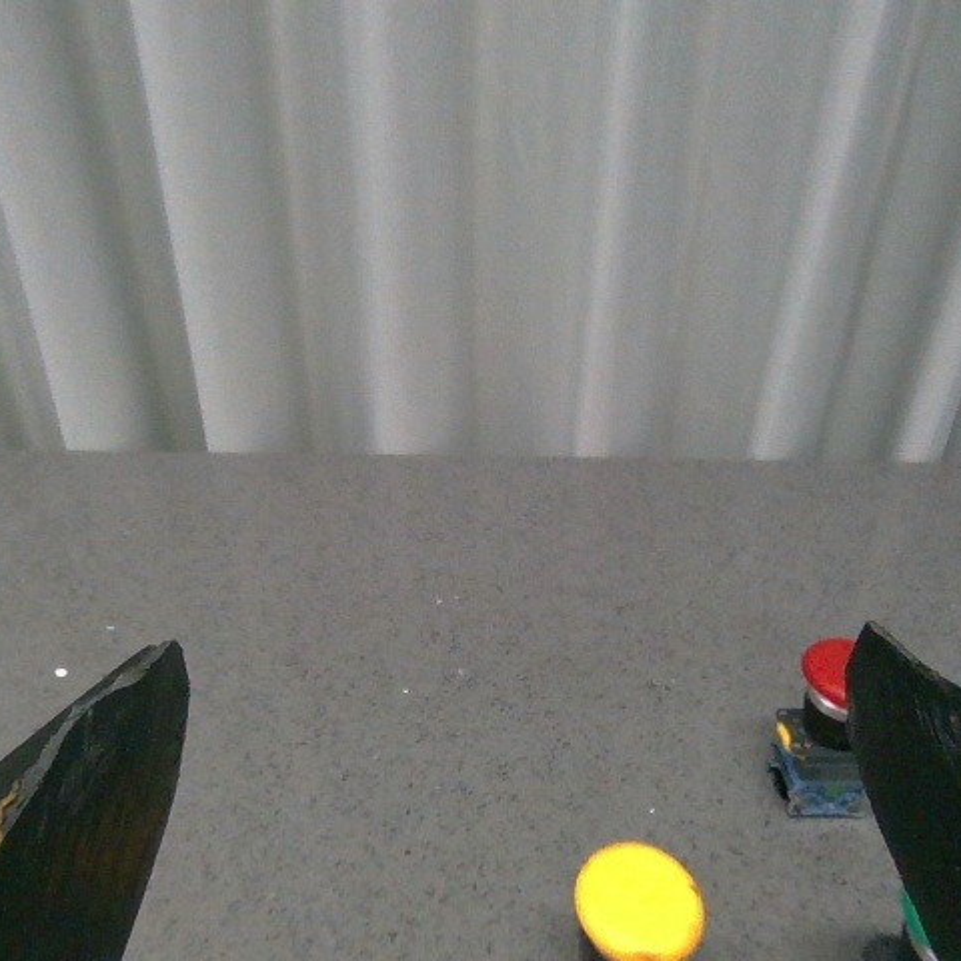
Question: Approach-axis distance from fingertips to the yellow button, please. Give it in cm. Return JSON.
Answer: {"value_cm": 6.3}

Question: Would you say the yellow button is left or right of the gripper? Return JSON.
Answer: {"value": "right"}

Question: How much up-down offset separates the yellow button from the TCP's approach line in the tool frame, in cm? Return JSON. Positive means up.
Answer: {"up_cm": -15.5}

